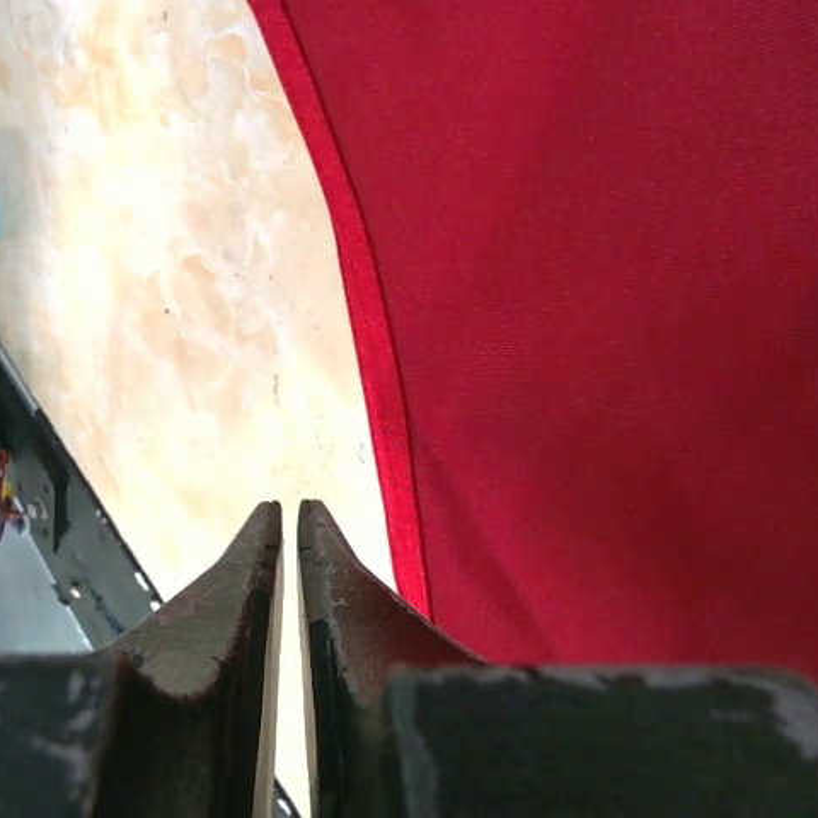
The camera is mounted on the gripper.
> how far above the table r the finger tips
4.7 centimeters
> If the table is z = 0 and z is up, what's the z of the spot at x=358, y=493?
0.0 centimeters
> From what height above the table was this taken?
12.4 centimeters
